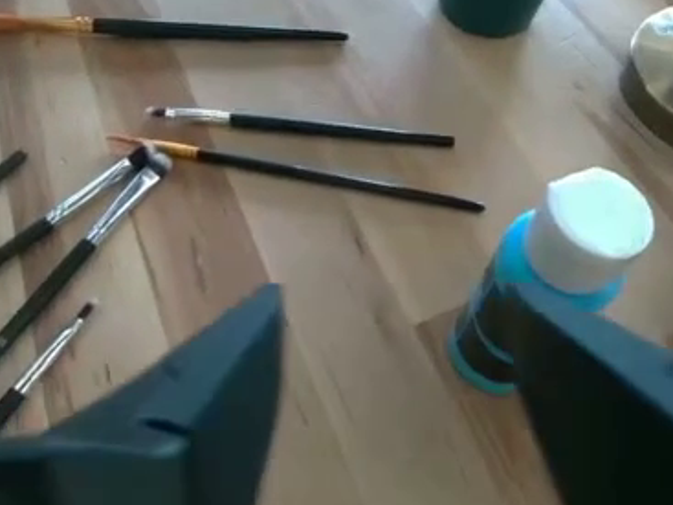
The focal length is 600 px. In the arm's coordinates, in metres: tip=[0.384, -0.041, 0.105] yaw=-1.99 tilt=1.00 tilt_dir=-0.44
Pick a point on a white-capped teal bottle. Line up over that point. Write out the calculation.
White-capped teal bottle: pixel (571, 241)
Spot straight below the gripper: (371, 457)
Gap right in the image ≈ 0.043 m
Gap up in the image ≈ 0.026 m
Image right, in the arm's axes = (cos(yaw), sin(yaw)) = (cos(-1.99), sin(-1.99)) = (-0.407, -0.913)
Image up, in the arm's axes = (-sin(yaw), cos(yaw)) = (0.913, -0.407)
Move = gap right * image right + gap up * image up = 0.043 * (-0.407, -0.913) + 0.026 * (0.913, -0.407) = (0.006, -0.050) m
Goal = tip + move = (0.384, -0.041) + (0.006, -0.050) = (0.390, -0.091) m
Distance to move = sqrt(0.006^2 + (-0.050)^2) = 0.050 m
Lined up before the move (within 0.02 m)? 0.050 >= 0.02, so no
